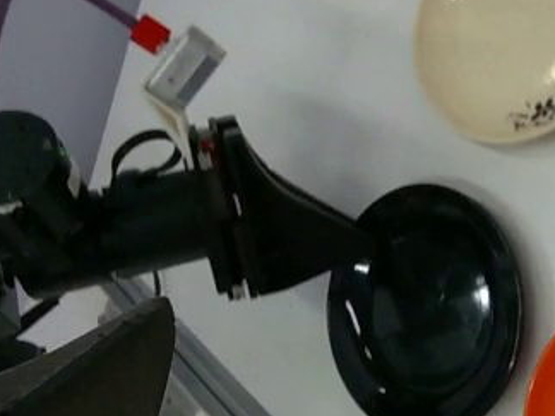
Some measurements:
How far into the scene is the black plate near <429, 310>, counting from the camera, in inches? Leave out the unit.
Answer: 15.5
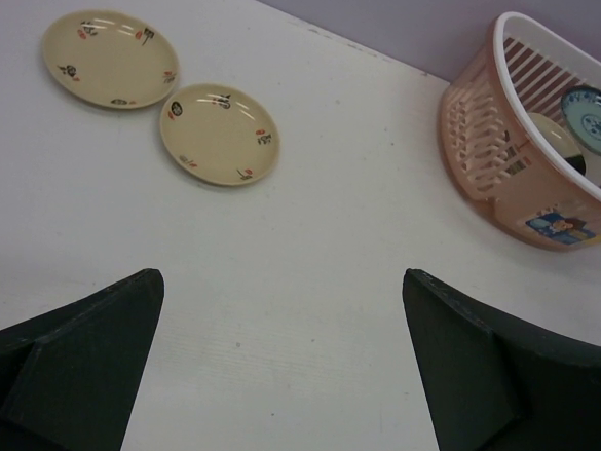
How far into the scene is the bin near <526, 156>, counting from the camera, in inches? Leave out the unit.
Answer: 20.0
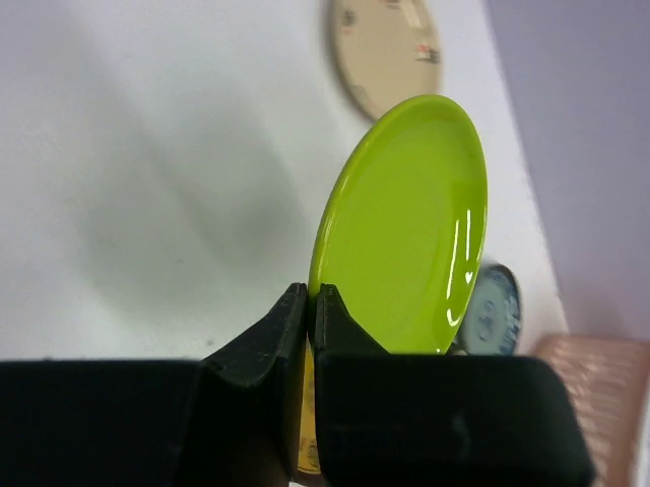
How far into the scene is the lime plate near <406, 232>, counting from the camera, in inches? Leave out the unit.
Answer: 7.5
